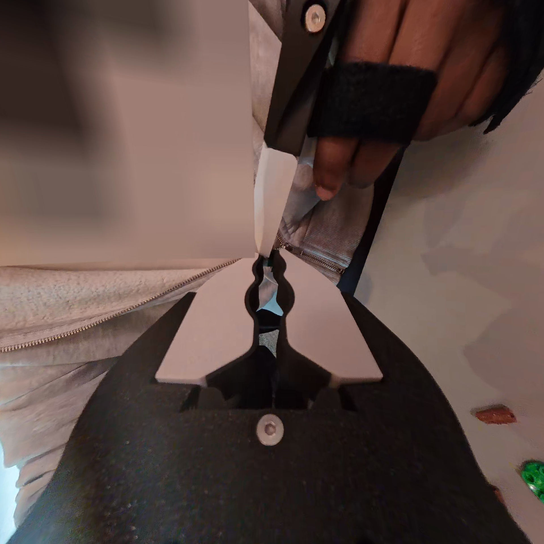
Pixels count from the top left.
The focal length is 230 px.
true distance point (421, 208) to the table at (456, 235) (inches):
1.2
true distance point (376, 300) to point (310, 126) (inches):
5.5
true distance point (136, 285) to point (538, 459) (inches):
11.3
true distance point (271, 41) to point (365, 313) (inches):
9.2
